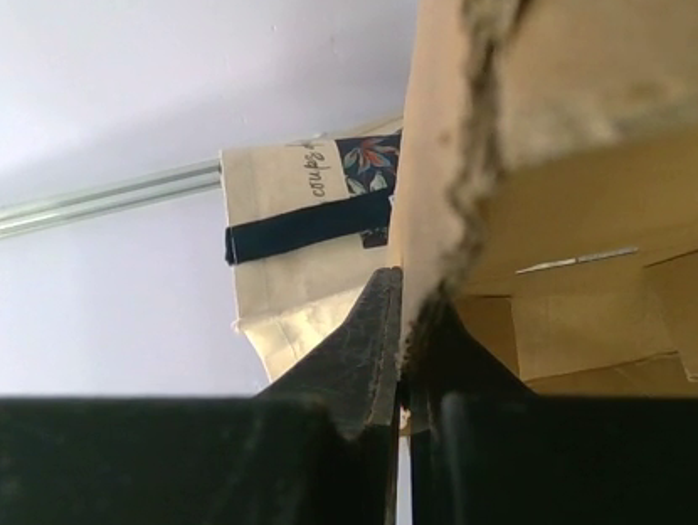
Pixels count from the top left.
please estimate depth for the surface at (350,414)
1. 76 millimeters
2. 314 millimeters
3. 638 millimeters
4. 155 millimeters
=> 1.
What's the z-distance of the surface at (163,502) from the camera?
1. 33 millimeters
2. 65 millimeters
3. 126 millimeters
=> 1.
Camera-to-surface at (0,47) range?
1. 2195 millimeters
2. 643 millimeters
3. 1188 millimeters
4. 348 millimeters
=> 2.
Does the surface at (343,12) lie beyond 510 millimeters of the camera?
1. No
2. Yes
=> 2.
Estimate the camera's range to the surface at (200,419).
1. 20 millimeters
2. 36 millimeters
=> 2.
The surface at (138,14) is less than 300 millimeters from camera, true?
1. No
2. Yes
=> 1.
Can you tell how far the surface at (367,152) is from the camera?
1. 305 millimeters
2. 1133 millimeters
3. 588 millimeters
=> 3.
